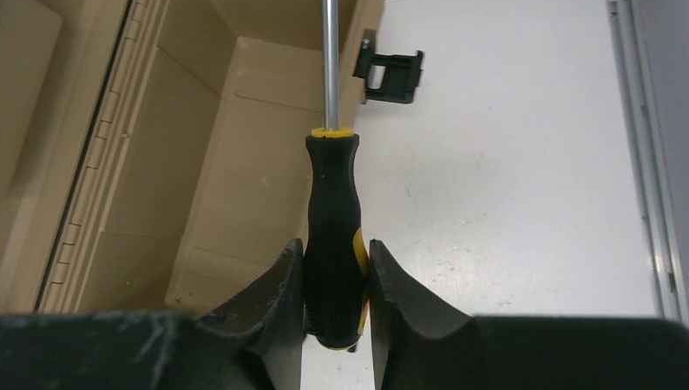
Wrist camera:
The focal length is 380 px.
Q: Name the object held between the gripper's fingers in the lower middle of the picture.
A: a screwdriver
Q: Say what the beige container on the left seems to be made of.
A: It seems to be made of plastic.
Q: Can you measure the open bin seen at (252, 102) to the screwdriver seen at (331, 197), in inches?
A: 18.0
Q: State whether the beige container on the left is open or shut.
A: The beige container is open.
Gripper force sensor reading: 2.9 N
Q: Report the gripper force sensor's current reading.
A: The gripper force sensor reads 2.9 N.
Q: Compare the depth of the surface at (22, 226) and the screwdriver seen at (331, 197). Which is farther?
A: surface at (22, 226)
